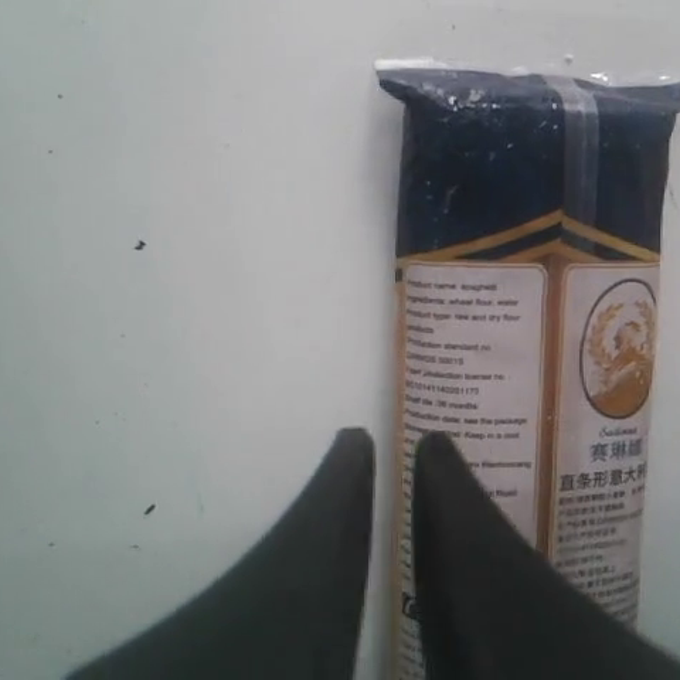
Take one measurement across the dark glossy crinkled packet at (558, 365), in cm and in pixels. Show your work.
Physical size ≈ 7.8 cm
Opposite edges: (398, 370), (652, 363)
Apparent size = √((652 − 398)² + (370 − 363)²) = 254 px
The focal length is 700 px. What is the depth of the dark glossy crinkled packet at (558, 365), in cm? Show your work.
Depth = focal length × physical size ÷ apparent size = 700 × 7.8 ÷ 254 = 21.5 cm
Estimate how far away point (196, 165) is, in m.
0.216
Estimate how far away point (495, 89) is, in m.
0.200
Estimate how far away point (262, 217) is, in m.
0.221
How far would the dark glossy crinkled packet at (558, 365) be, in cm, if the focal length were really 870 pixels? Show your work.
Depth = focal length × physical size ÷ apparent size = 870 × 7.8 ÷ 254 = 26.7 cm
